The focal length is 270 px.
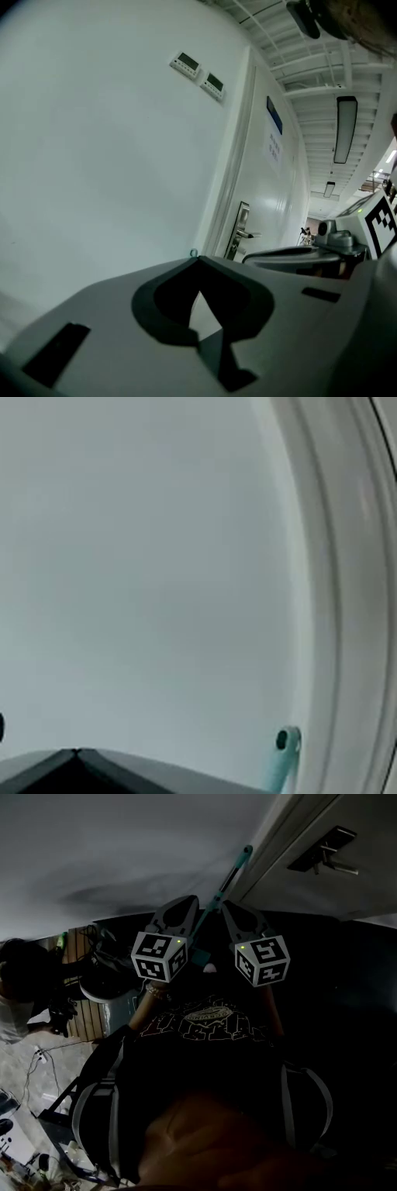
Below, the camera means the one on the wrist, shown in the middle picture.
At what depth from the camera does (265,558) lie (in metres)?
0.27

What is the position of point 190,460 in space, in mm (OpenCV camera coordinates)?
(-2, -135, 270)

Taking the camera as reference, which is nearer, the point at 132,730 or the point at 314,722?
the point at 314,722

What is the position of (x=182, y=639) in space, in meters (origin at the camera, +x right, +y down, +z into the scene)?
(-0.015, 0.047, 0.293)

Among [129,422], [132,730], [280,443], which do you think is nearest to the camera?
[280,443]

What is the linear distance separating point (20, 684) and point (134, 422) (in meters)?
0.40

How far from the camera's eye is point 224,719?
29.5 cm

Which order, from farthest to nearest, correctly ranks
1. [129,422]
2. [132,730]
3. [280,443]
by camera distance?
[132,730], [129,422], [280,443]

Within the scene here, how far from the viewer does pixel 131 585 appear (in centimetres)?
29.6

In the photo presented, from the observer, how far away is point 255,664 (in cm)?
28.4

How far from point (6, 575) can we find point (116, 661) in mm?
209

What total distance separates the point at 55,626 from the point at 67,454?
22.6 centimetres

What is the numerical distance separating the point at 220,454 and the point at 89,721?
35.5 cm

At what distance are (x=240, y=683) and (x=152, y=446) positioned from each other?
0.859 ft

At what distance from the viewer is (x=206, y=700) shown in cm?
29.6

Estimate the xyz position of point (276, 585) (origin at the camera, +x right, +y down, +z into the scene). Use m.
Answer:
(0.074, -0.009, 0.272)

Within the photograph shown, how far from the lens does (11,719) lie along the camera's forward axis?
0.35 meters

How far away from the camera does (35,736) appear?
1.142ft

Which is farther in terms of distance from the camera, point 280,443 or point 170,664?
point 170,664

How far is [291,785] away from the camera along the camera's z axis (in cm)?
27.5

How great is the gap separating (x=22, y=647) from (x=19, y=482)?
0.794ft

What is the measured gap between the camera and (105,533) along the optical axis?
293 mm
